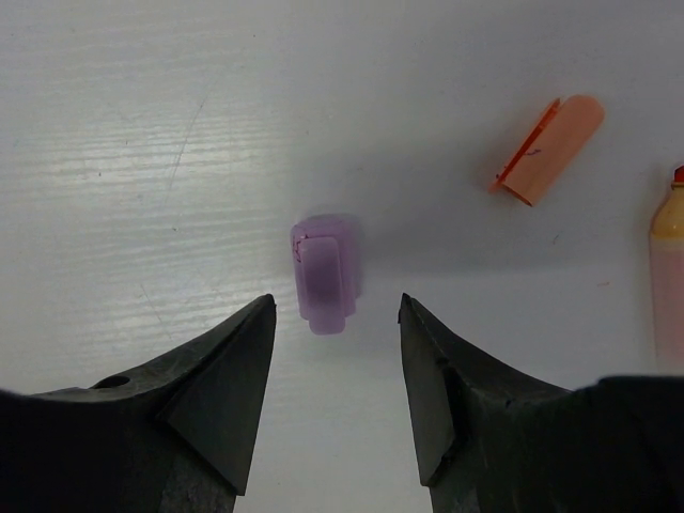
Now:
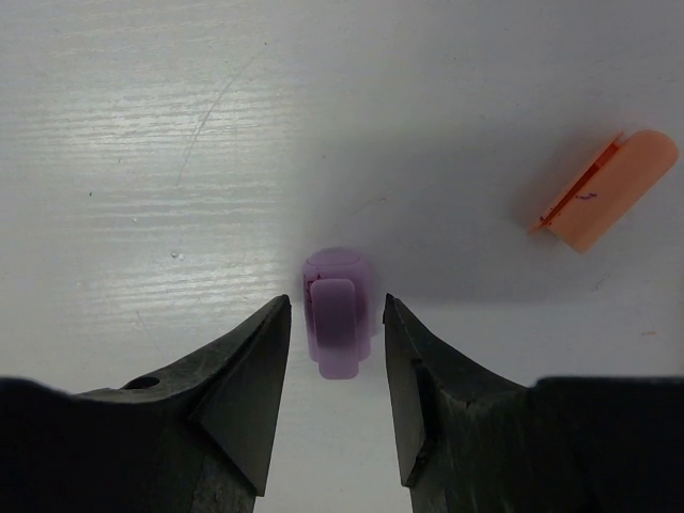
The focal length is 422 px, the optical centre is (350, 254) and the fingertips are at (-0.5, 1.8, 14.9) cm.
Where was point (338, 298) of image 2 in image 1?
[324, 255]
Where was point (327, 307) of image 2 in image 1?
[314, 265]
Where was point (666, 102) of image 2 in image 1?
[594, 74]
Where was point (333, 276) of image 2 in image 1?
[319, 235]
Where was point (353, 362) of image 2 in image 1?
[340, 318]
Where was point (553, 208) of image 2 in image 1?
[506, 166]
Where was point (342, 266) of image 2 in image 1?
[326, 227]
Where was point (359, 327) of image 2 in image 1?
[344, 283]
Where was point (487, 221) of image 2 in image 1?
[453, 185]
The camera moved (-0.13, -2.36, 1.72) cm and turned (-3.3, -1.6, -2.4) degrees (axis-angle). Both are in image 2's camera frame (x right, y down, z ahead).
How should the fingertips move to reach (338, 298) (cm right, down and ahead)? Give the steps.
Same point in image 1: (324, 255)
Lens distortion: small
Corrected for the turn = (324, 255) rotated by (3.3, 1.6, 2.4) degrees = (336, 230)
Shift in y = 230 - 298 = -68 px
Pixels from centre = 230 - 254 = -24 px
Depth = (focal length × move down - pixels from centre × move ahead) / shift = (422 × (-2.36) - (-24) × 1.72) / (-68) = (-995.92 - (-41.28)) / (-68) = -954.64 / (-68) = 14.0 cm
Right of the camera = (x - centre x) × depth / focal length = (338 - 350) × 14.0 / 422 = -0.4 cm
Down from the camera = (y - centre y) × depth / focal length = (298 - 254) × 14.0 / 422 = 1.5 cm
Offset = (right, down, depth) - fingertips = (-0.4, 1.5, 14.0) - (-0.5, 1.8, 14.9) = (0.1, -0.3, -0.9) cm
Between the fingers? yes
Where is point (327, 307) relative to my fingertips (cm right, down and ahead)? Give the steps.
Same point in image 1: (314, 265)
Lens distortion: small
Corrected for the turn = (314, 265) rotated by (3.3, 1.6, 2.4) degrees = (326, 239)
Shift in y = 239 - 307 = -68 px
Pixels from centre = 239 - 254 = -15 px
Depth = (focal length × move down - pixels from centre × move ahead) / shift = (422 × (-2.36) - (-15) × 1.72) / (-68) = (-995.92 - (-25.8)) / (-68) = -970.12 / (-68) = 14.3 cm
Right of the camera = (x - centre x) × depth / focal length = (327 - 350) × 14.3 / 422 = -0.8 cm
Down from the camera = (y - centre y) × depth / focal length = (307 - 254) × 14.3 / 422 = 1.8 cm
Offset = (right, down, depth) - fingertips = (-0.8, 1.8, 14.3) - (-0.5, 1.8, 14.9) = (-0.3, 0.0, -0.6) cm
Between the fingers? yes
